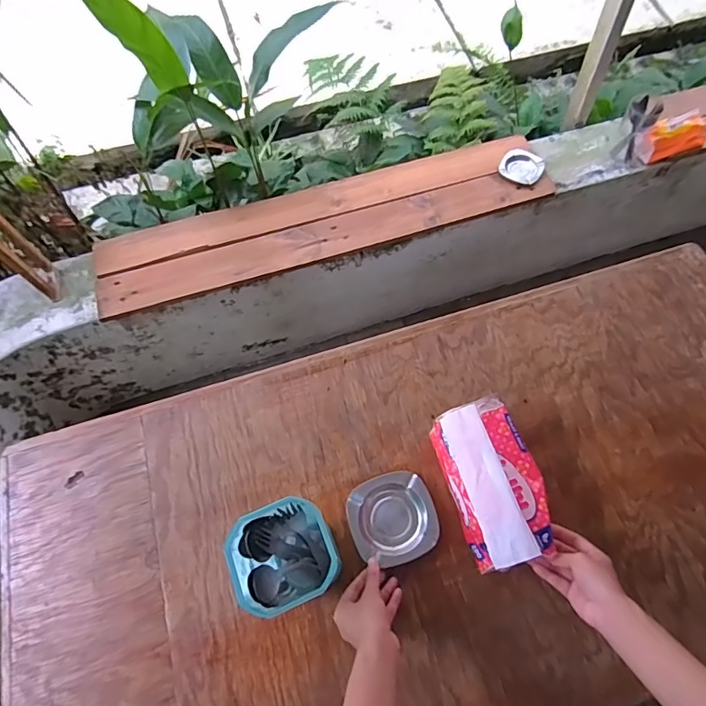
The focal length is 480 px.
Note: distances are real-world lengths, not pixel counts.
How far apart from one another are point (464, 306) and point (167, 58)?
110.3 centimetres

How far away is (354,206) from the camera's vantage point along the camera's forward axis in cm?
132.8

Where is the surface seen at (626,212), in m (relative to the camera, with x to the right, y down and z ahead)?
(0.903, -0.462, 1.533)

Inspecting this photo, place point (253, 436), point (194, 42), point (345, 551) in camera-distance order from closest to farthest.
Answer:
point (345, 551) < point (253, 436) < point (194, 42)

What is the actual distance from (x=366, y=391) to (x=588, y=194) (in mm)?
1100

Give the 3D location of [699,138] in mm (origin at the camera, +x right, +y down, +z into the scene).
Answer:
(998, -618, 1324)

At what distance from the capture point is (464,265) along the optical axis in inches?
59.12

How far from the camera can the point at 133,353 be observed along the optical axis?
1.438 meters

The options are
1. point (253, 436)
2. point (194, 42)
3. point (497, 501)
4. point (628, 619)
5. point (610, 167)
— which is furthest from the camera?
point (610, 167)

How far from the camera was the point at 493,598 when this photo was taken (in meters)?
0.597

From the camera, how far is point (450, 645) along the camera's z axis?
580 mm

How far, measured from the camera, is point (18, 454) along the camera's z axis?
2.464 ft

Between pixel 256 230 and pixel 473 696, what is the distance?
3.707ft

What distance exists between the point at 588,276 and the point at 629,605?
0.509 m

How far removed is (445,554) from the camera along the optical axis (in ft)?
2.047

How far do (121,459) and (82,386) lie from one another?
89.4 cm

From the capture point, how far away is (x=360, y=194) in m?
1.344

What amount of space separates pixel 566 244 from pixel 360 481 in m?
1.312

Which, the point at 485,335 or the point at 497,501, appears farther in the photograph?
the point at 485,335

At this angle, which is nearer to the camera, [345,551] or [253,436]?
[345,551]

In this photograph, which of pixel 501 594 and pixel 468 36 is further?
pixel 468 36

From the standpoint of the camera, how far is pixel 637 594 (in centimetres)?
57.9

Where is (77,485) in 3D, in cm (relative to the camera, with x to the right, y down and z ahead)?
(-38.6, 18.8, 71.9)
